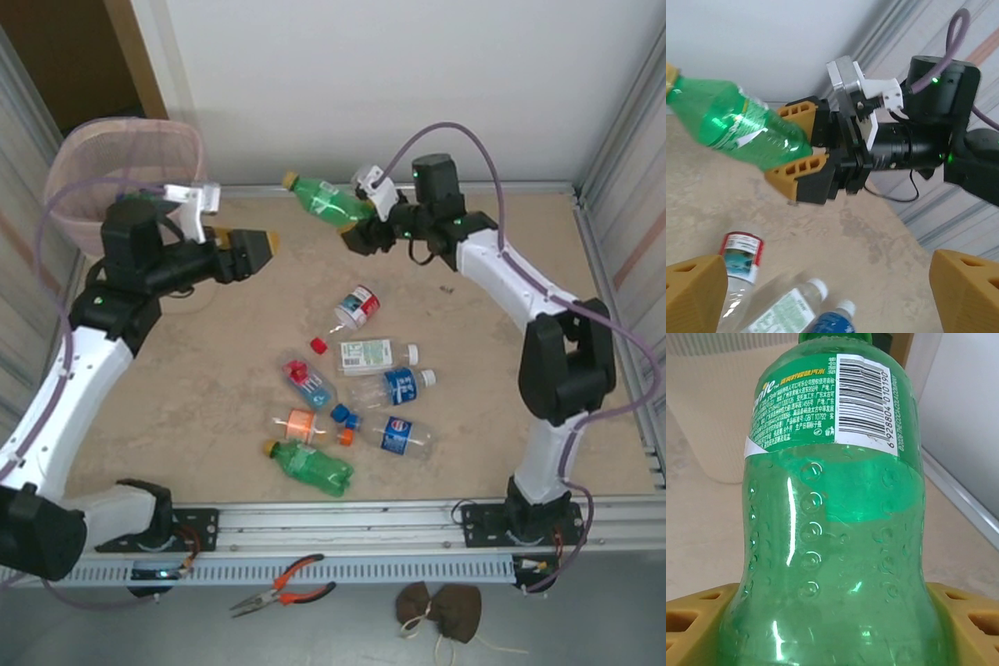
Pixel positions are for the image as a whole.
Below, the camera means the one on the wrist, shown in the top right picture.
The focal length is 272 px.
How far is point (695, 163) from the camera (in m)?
0.51
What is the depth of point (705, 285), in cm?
8.0
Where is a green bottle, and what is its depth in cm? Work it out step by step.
Location: (743, 128)
Opposite edges: (711, 148), (738, 85)
Span in pixels = sqrt((738 - 711)^2 + (148 - 85)^2) = 69 px
Physical span ≈ 5.7 cm
Depth = focal length * physical span / span in pixels = 272 * 5.7 / 69 = 22.5 cm
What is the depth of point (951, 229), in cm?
76.8
